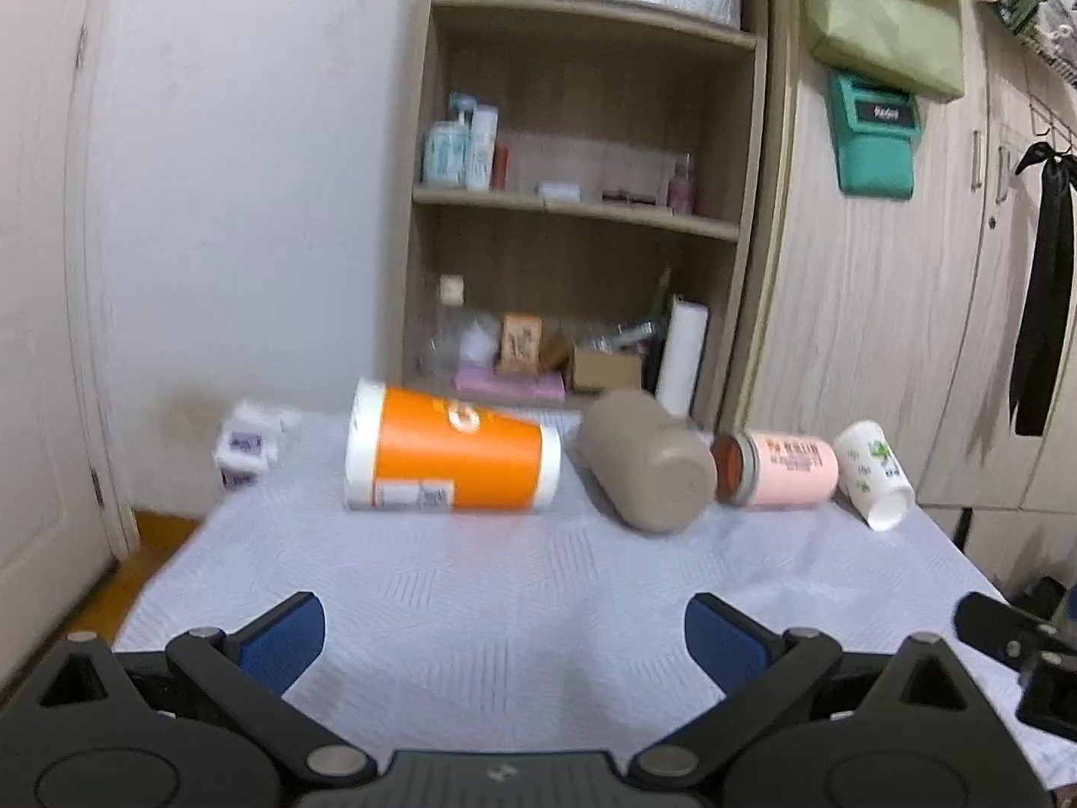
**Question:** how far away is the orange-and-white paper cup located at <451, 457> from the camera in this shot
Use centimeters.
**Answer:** 35.5 centimeters.

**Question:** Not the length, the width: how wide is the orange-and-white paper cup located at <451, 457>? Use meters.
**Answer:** Best guess: 0.074 meters.

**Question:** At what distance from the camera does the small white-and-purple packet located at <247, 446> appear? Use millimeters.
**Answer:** Approximately 926 millimeters.

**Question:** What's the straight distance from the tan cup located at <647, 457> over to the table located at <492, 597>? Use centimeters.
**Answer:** That's roughly 13.6 centimeters.

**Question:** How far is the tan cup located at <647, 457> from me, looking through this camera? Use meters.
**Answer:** Roughly 0.356 meters from the viewpoint.

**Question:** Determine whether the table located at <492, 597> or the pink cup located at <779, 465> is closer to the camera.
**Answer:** the table

